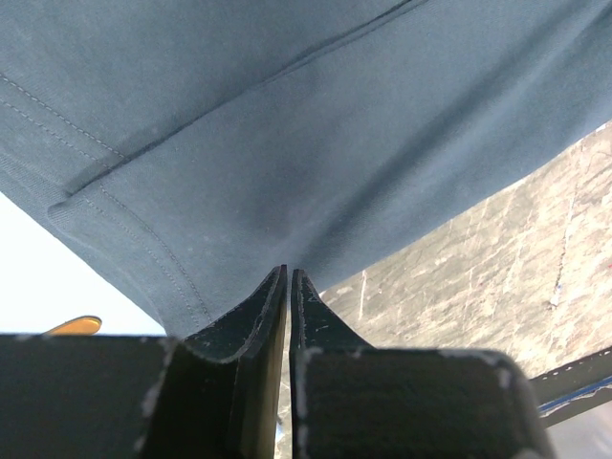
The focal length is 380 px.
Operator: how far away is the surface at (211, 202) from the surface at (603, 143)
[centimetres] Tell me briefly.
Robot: Taking depth into account, the surface at (603, 143) and the surface at (211, 202) are 20.5 centimetres apart.
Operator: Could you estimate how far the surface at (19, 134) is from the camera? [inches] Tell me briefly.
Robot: The distance between the lens and the surface at (19, 134) is 4.9 inches.
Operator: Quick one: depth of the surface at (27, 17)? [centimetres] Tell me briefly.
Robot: The surface at (27, 17) is at a depth of 11.2 centimetres.
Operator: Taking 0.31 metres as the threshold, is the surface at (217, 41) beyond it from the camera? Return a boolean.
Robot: false
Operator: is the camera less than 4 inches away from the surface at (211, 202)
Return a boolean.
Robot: false
